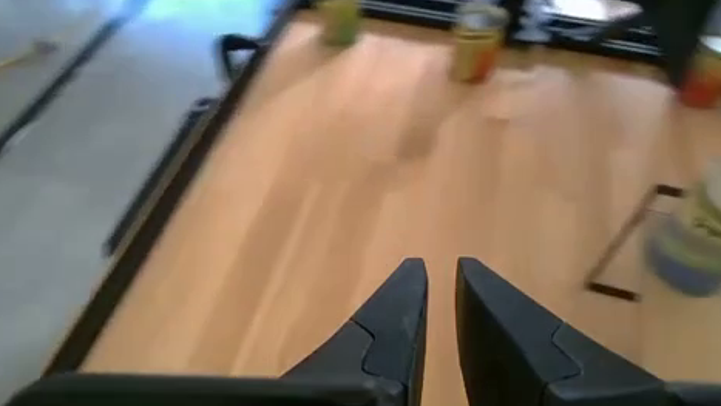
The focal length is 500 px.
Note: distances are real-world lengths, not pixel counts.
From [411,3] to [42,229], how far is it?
1.385 metres

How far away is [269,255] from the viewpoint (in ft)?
1.918

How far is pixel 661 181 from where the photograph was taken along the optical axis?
2.089 feet

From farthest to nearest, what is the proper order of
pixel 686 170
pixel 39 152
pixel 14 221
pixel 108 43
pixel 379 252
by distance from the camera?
pixel 108 43, pixel 39 152, pixel 14 221, pixel 686 170, pixel 379 252

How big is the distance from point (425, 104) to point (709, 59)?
1.298ft

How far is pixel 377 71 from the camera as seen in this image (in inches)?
30.45

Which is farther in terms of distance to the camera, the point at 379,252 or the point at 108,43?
the point at 108,43

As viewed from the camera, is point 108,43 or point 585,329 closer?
point 585,329

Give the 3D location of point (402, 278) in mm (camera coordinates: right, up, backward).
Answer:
(8, -14, -91)

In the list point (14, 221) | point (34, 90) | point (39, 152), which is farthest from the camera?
point (34, 90)

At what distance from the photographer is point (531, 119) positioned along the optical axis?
708 mm

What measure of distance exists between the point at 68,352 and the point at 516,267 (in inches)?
18.72

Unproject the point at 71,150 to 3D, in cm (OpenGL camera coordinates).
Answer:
(-101.6, 18.6, -181.2)

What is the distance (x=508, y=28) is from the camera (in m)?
0.792

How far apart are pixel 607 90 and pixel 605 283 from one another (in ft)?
1.121

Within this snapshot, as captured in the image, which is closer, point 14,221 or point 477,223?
point 477,223

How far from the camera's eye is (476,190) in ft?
2.078

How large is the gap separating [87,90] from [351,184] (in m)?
1.774

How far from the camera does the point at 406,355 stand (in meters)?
0.064

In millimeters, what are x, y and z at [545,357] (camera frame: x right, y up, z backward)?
(24, -20, -63)

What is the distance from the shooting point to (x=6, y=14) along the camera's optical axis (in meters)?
2.314

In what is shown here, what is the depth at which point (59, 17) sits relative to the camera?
7.556 ft

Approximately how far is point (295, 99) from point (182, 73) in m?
1.510
